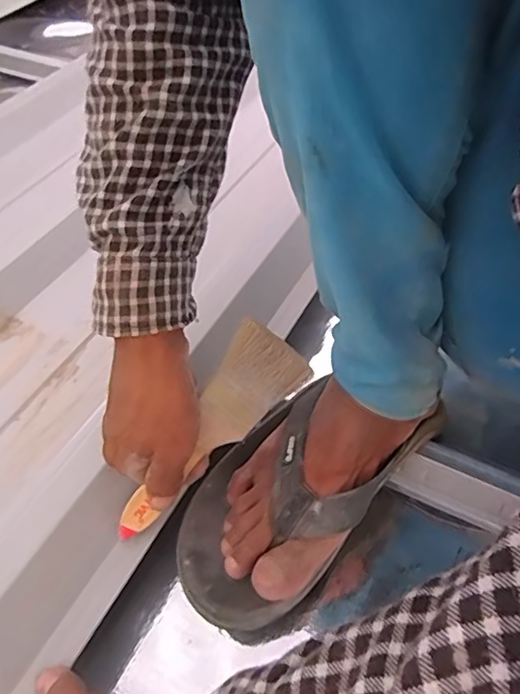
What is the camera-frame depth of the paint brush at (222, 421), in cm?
37.8
